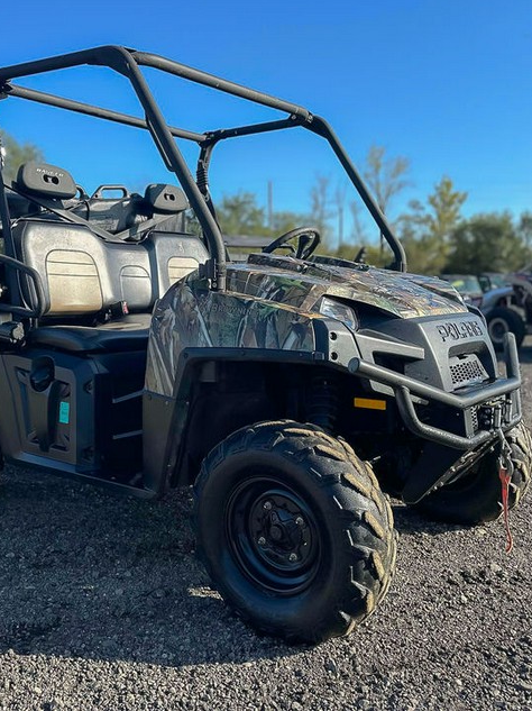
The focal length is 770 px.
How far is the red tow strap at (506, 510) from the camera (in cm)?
344.5
